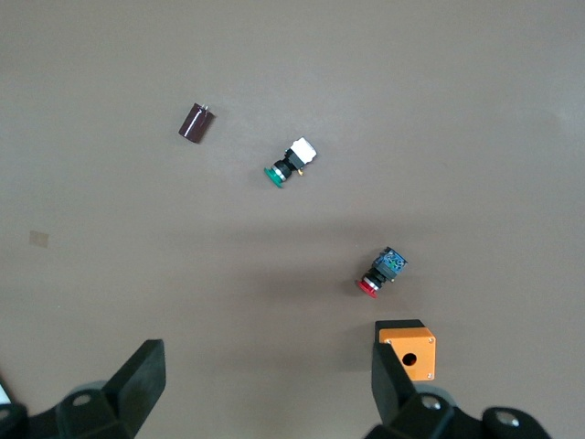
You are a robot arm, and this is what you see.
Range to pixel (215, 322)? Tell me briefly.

Around 589 mm.

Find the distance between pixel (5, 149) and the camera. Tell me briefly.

Close to 546 mm.

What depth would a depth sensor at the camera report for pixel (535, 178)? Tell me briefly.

It's about 552 mm away.

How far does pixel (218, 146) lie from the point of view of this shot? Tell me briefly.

545 mm or so.

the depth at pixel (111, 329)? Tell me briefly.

About 591 mm.

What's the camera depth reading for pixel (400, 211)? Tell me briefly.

Its depth is about 560 mm.

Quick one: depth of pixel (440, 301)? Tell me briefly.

Somewhere near 583 mm.

